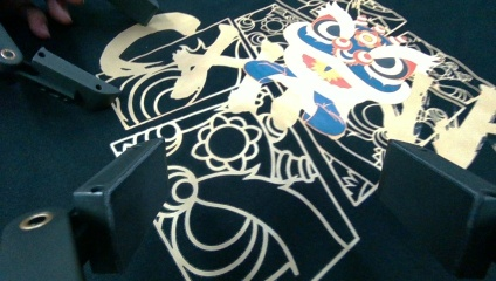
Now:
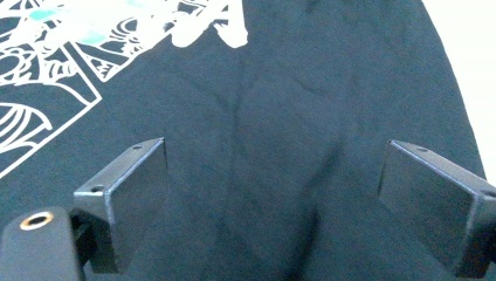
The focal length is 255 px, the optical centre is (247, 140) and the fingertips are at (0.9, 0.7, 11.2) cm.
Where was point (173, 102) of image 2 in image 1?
out of view
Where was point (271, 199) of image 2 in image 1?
out of view
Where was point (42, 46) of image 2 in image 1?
[269, 122]
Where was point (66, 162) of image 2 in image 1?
out of view
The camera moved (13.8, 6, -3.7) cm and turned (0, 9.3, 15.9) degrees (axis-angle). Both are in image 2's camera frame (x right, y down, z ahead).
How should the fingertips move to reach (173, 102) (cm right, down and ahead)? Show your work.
Same point in image 1: out of view, so can't triangulate
Depth ≈ 16.4 cm
Right of the camera = (x − centre x) × depth / focal length = (173 − 247) × 16.4 / 255 = -4.8 cm
Down from the camera = (y − centre y) × depth / focal length = (102 − 140) × 16.4 / 255 = -2.4 cm
From the fingertips = (right, down, depth) − fingertips = (-4.8, -2.4, 16.4) − (0.9, 0.7, 11.2) = (-5.7, -3.1, 5.2) cm
Between the fingers? no
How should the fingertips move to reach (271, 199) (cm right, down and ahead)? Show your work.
Same point in image 1: out of view, so can't triangulate
Depth ≈ 13.2 cm
Right of the camera = (x − centre x) × depth / focal length = (271 − 247) × 13.2 / 255 = 1.2 cm
Down from the camera = (y − centre y) × depth / focal length = (199 − 140) × 13.2 / 255 = 3.1 cm
From the fingertips = (right, down, depth) − fingertips = (1.2, 3.1, 13.2) − (0.9, 0.7, 11.2) = (0.3, 2.4, 2.0) cm
Between the fingers? no
